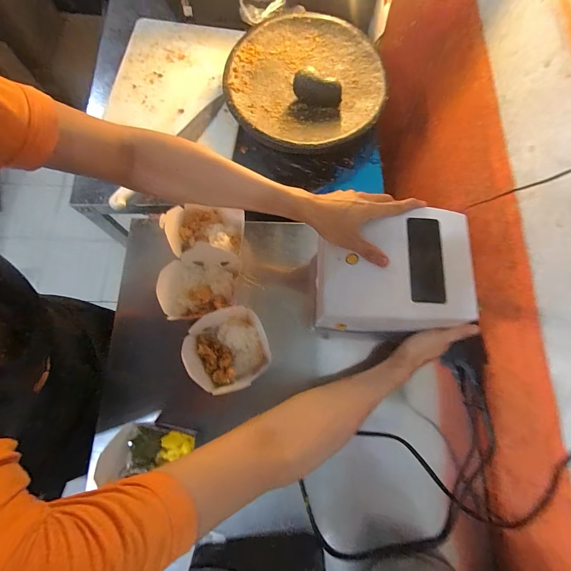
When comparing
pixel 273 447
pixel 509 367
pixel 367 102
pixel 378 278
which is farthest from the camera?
pixel 367 102

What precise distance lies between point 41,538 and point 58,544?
0.010m

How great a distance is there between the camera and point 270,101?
64.7 centimetres

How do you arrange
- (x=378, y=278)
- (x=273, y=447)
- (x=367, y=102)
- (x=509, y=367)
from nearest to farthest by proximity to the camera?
(x=273, y=447) → (x=378, y=278) → (x=509, y=367) → (x=367, y=102)

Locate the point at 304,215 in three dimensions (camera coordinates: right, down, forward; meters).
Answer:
(0.027, -0.097, 0.424)

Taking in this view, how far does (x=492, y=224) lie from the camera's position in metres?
0.513

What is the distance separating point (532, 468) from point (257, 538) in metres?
0.411

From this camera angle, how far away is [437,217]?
447 millimetres

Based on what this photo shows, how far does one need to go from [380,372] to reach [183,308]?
0.330m

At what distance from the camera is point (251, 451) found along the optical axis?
1.009 feet

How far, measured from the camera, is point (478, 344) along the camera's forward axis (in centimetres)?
53.6

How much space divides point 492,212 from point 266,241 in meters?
0.397

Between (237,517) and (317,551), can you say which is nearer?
(317,551)

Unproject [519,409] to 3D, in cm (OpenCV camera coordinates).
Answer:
(34.7, 18.4, 45.3)

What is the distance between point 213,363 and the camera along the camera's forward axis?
492mm

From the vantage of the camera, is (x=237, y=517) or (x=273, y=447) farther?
(x=237, y=517)

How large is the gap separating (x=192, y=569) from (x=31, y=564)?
344 millimetres

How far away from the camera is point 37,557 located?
0.170 m

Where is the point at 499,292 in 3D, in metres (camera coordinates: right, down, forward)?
(0.349, 0.012, 0.498)

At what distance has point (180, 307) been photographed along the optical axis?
1.686ft

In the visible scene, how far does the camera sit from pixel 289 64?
26.36 inches

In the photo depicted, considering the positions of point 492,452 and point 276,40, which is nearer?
point 492,452

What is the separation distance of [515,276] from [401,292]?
20.7 centimetres
